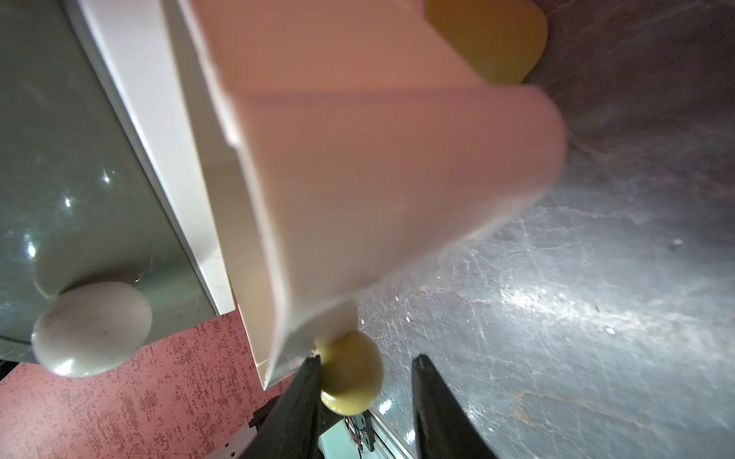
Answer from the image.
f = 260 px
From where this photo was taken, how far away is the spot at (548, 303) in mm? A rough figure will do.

135 mm

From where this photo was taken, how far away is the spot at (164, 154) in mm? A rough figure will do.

65 mm

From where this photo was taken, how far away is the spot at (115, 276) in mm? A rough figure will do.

91 mm

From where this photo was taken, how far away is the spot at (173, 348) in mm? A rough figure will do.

608 mm

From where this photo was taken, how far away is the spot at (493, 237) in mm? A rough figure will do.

152 mm

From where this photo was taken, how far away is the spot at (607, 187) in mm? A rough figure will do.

104 mm

